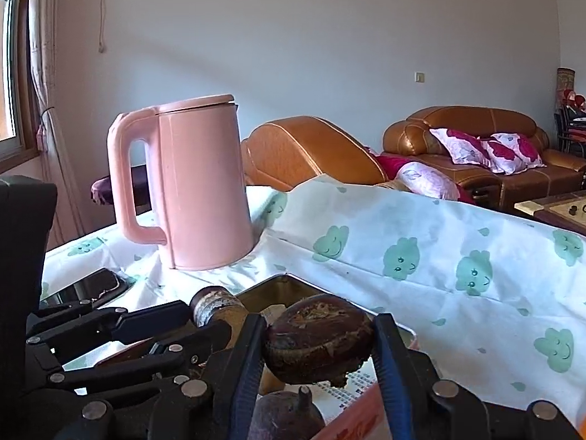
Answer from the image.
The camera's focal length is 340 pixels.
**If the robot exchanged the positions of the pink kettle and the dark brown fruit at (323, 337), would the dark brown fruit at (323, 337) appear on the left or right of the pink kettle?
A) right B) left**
B)

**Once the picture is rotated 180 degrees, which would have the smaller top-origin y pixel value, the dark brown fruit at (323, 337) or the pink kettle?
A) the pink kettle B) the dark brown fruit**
B)

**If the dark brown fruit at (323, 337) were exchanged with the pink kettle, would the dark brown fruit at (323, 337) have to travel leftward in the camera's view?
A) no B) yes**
B)

